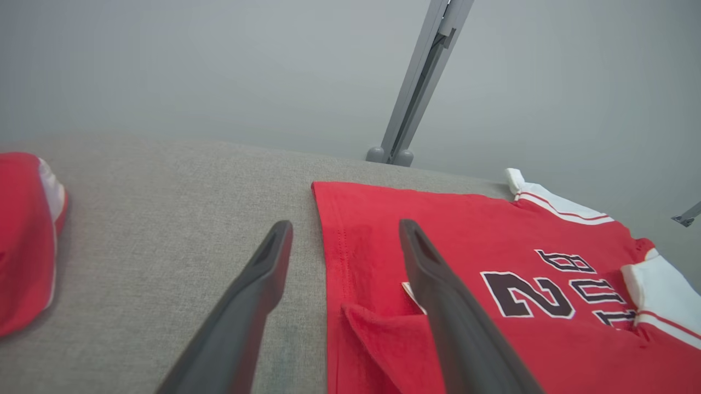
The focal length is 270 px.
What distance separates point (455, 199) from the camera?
Roughly 30.9 centimetres.

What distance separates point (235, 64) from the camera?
Roughly 50.9 centimetres.

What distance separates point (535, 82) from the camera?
Roughly 55.8 centimetres.

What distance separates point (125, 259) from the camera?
Roughly 18.3 centimetres.

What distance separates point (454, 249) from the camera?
Roughly 25.1 centimetres.

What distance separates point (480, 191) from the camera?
Roughly 37.0 centimetres.

